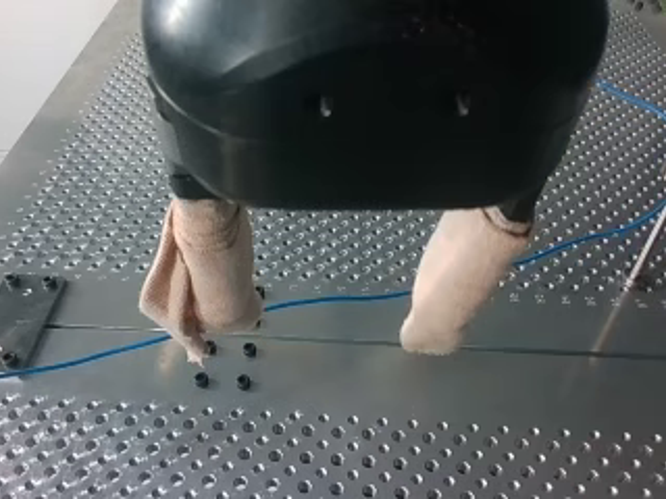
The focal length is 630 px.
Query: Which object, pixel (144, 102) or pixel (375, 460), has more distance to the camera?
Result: pixel (144, 102)
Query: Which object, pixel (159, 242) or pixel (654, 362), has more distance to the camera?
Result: pixel (159, 242)
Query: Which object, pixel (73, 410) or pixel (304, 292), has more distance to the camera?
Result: pixel (304, 292)
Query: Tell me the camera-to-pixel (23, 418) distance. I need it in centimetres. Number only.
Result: 41.7
